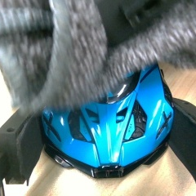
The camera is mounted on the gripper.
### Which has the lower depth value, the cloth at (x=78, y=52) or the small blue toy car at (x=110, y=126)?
cloth

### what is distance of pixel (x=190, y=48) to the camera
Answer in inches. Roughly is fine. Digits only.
3

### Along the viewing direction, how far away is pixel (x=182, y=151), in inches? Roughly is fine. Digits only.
3

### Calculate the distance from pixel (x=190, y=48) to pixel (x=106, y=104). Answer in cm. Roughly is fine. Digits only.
4

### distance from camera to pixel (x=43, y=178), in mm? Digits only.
92

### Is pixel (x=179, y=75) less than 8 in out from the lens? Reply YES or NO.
YES

